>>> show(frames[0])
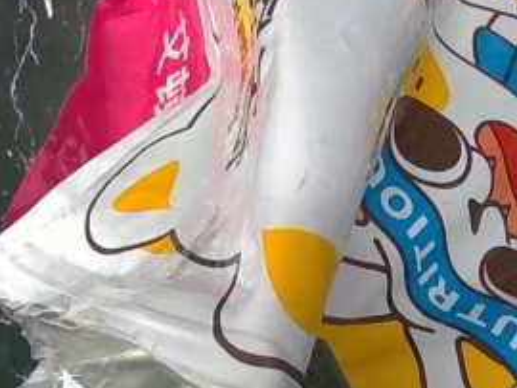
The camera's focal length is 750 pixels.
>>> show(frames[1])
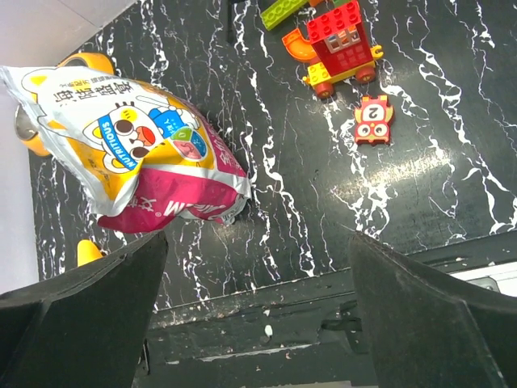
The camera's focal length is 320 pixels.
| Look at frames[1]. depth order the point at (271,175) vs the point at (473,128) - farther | the point at (271,175) |
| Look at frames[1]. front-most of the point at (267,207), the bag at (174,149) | the bag at (174,149) |
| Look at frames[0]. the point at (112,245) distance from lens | 13.4cm |
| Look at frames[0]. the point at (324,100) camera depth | 12.6cm |
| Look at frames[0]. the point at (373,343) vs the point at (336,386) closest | the point at (336,386) |
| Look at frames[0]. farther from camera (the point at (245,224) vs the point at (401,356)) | the point at (401,356) |
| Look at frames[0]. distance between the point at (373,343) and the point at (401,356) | 0.7cm |
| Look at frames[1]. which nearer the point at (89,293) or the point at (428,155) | the point at (89,293) |
